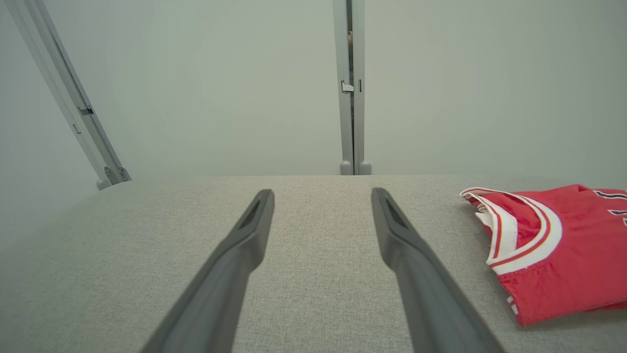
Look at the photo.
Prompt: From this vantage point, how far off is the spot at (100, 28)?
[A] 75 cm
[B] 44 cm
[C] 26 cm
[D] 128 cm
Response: A

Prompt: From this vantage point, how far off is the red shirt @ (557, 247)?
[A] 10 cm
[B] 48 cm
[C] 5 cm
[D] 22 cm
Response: D

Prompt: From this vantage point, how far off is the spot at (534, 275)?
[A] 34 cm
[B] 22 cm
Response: B

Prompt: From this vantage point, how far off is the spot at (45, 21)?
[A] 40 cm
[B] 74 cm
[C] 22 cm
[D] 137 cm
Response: B

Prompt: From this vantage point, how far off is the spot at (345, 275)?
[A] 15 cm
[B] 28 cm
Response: B

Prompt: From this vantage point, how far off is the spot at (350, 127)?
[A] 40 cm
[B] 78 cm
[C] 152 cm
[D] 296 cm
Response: B

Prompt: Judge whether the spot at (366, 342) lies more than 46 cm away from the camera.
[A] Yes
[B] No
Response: B

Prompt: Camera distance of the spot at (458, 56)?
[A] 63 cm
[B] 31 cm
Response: A

